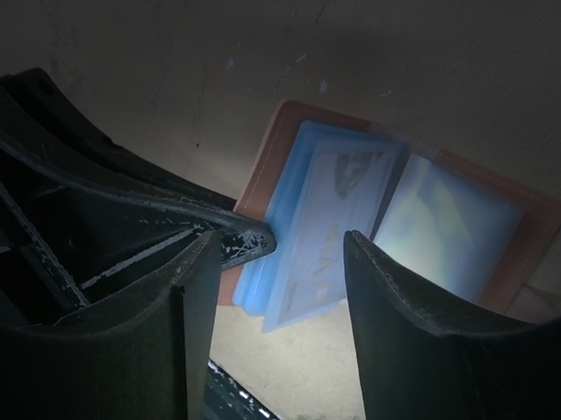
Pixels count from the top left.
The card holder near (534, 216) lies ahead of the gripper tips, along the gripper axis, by 2.4 cm.
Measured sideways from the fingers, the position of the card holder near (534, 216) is 11.0 cm to the right.
